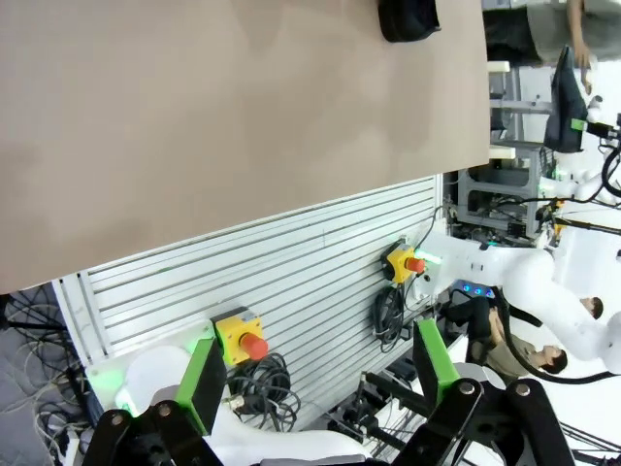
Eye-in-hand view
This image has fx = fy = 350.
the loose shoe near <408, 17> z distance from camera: 50.8 centimeters
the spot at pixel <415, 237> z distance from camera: 100.6 centimeters
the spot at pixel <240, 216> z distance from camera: 44.9 centimeters
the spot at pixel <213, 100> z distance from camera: 38.9 centimeters
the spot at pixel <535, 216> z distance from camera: 228.0 centimeters
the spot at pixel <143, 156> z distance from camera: 34.7 centimeters
